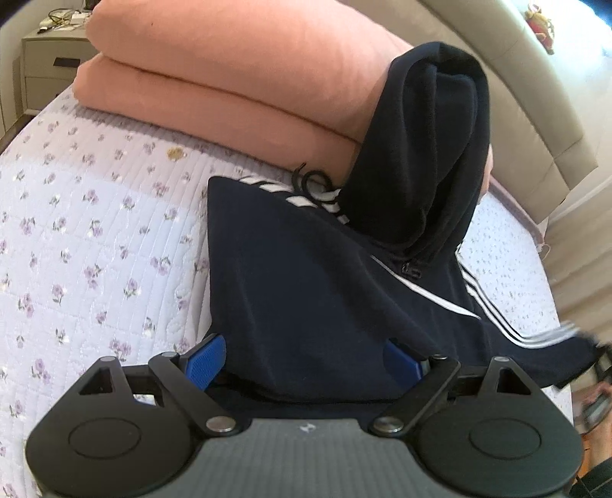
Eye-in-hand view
- Tell me the distance from the viewpoint to the point at <96, 178>. I need it in meters. Roughly is fine.
= 0.23
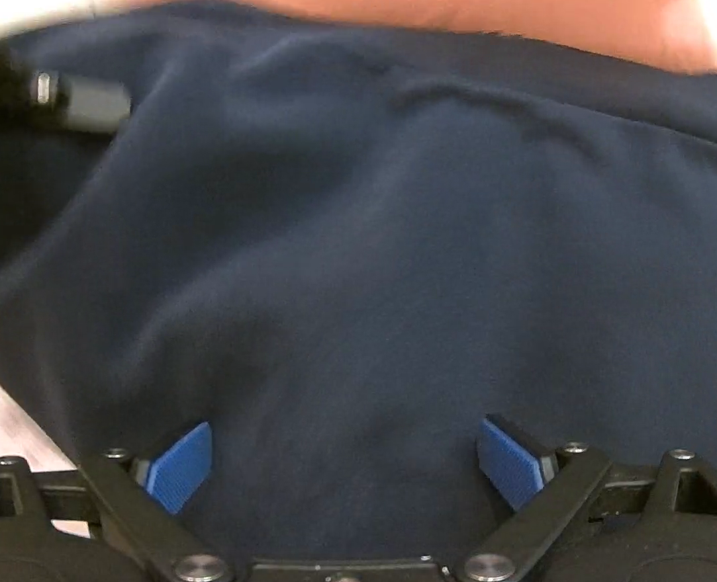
- Tell me the distance from the viewpoint to the point at <390, 18>. I need it in meters. Roughly is fine.
= 0.27
